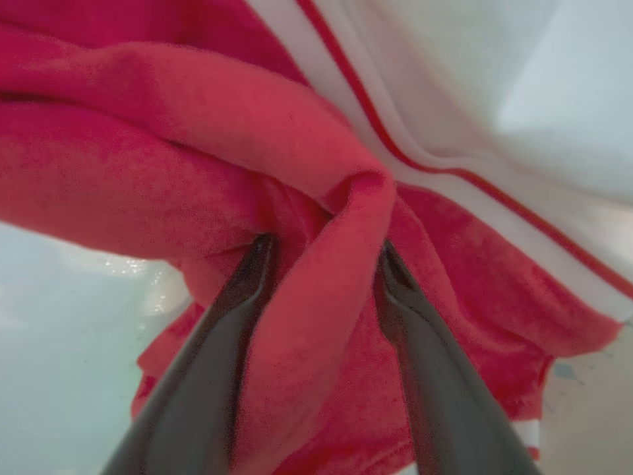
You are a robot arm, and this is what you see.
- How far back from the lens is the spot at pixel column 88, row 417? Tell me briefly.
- Close to 11.3 cm.
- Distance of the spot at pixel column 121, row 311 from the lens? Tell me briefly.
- Approximately 11.9 cm.
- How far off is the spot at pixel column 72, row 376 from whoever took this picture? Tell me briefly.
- Looks like 11.3 cm.
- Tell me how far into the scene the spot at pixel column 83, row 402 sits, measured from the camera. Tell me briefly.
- Roughly 11.3 cm from the viewpoint.
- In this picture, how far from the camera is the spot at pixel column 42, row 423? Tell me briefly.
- Approximately 10.9 cm.
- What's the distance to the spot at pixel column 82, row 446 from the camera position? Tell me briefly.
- Maybe 11.1 cm.
